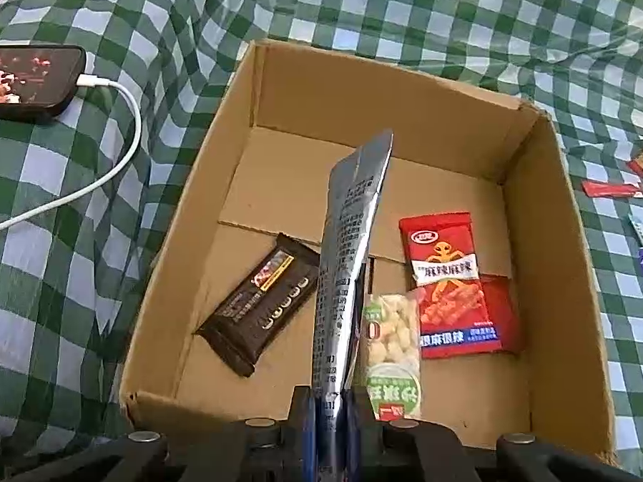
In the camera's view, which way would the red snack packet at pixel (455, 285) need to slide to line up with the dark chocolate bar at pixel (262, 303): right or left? Left
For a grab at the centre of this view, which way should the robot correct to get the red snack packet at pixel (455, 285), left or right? Right
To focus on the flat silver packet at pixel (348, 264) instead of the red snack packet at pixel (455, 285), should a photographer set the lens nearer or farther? Nearer
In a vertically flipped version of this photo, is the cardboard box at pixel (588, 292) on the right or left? Right
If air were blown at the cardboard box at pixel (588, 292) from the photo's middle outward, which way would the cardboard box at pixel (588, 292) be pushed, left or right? Right
